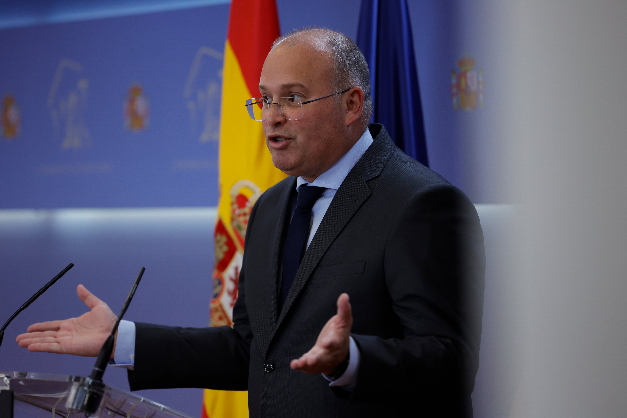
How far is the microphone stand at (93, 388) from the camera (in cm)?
500.8
